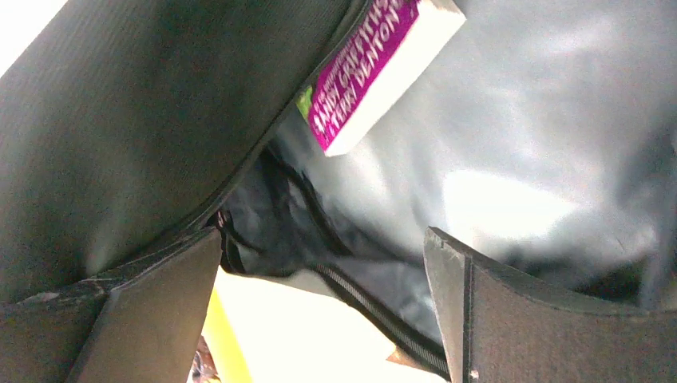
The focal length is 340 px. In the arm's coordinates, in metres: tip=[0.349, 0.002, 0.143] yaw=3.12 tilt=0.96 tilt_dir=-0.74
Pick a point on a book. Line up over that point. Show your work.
Book: at (405, 31)
Going straight down, the gripper lands at: (446, 187)
Gap right in the image ≈ -0.016 m
Gap up in the image ≈ 0.089 m
Image right, in the arm's axes = (cos(yaw), sin(yaw)) = (cos(3.12), sin(3.12)) = (-1.000, 0.022)
Image up, in the arm's axes = (-sin(yaw), cos(yaw)) = (-0.022, -1.000)
Move = gap right × image right + gap up × image up = -0.016 × (-1.000, 0.022) + 0.089 × (-0.022, -1.000) = (0.014, -0.089) m
Goal = tip + move = (0.349, 0.002) + (0.014, -0.089) = (0.363, -0.087) m
Distance to move = √(0.014² + (-0.089)²) = 0.090 m
Lined up before the move (within 0.02 m)? 0.090 ≥ 0.02, so no
